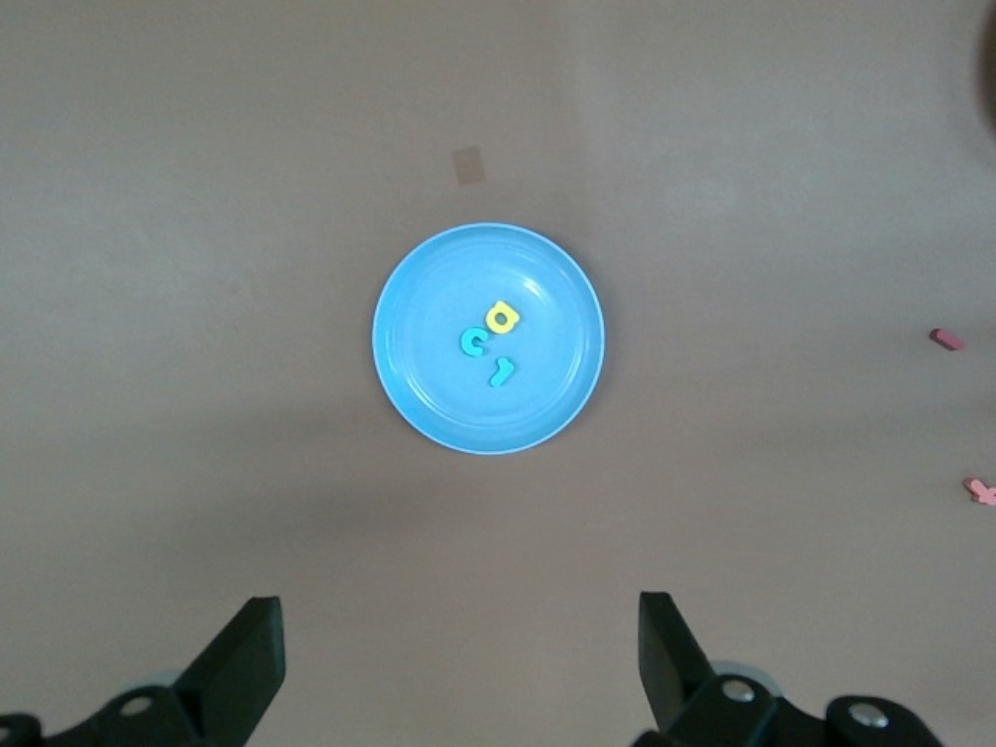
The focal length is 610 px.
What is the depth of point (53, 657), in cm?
59.6
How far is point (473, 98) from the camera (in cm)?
50.7
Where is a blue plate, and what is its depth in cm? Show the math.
Position in the image: (489, 327)
Endpoints: (489, 223), (489, 453)
Size in the image = 453 − 223 = 230 px
Real size ≈ 19.9 cm
Distance = focal length × real size / size in the image = 610 × 19.9 / 230 = 52.8 cm
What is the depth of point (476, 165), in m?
0.516
